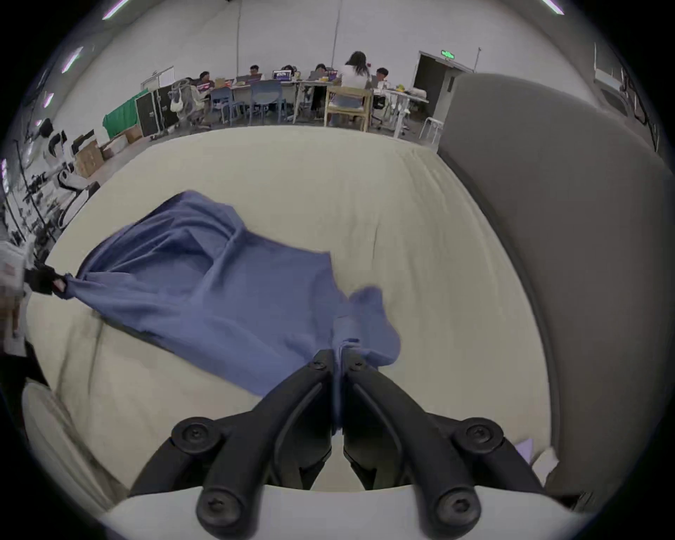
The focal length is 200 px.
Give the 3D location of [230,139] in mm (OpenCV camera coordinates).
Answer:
(-505, -621, 729)

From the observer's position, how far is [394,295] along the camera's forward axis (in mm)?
310

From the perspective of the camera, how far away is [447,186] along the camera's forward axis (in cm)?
58.5

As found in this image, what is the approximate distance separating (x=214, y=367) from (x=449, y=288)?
391 mm

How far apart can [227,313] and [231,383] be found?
0.10m

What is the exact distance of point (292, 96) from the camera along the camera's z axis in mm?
2528

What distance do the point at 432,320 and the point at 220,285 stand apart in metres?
0.33

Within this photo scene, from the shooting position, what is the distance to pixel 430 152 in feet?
2.75

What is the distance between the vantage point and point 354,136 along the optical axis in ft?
2.65

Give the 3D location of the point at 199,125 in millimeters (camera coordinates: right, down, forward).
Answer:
(-2559, -2694, 2469)

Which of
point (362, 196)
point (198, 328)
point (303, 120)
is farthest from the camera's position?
point (303, 120)

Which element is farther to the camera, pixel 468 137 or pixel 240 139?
pixel 240 139

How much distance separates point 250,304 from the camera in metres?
0.20

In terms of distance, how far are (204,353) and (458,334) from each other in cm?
35.8

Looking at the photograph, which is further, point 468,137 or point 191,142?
point 191,142

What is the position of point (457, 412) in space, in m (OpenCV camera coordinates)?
(0.169, 0.200, 0.201)

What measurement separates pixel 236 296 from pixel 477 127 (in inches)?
36.18

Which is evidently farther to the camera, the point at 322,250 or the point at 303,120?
the point at 303,120

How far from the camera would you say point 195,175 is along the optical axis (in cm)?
49.9

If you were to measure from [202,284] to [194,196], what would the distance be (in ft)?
0.98

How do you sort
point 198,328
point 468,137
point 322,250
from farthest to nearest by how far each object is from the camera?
point 468,137
point 322,250
point 198,328

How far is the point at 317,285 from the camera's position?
0.30 meters

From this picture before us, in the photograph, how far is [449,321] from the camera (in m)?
0.29
